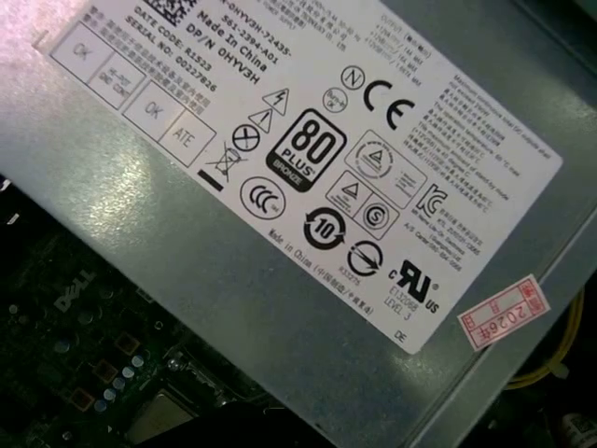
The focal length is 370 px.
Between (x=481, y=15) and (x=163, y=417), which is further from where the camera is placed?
(x=163, y=417)

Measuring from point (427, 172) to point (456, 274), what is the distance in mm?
18

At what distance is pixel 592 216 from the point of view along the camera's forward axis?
0.063 meters

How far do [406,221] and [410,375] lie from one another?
0.026 metres

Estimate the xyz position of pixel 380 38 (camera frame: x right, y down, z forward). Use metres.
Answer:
(0.014, -0.032, 0.061)

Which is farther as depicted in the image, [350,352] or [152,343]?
[152,343]

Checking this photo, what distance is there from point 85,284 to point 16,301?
0.121 feet

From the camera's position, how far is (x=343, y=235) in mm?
61

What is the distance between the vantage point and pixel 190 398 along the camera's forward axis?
19.5 cm

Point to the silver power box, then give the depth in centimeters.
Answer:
(308, 187), 6.0 centimeters

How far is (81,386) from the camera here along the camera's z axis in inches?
7.58

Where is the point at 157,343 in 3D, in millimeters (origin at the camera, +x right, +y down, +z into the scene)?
(-75, 61, 196)

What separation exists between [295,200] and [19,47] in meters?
0.050

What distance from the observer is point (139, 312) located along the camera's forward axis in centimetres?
19.7

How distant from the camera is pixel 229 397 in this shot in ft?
0.649

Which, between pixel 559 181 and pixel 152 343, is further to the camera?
pixel 152 343

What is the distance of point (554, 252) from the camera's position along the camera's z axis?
0.063 metres

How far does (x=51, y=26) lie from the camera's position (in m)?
0.058
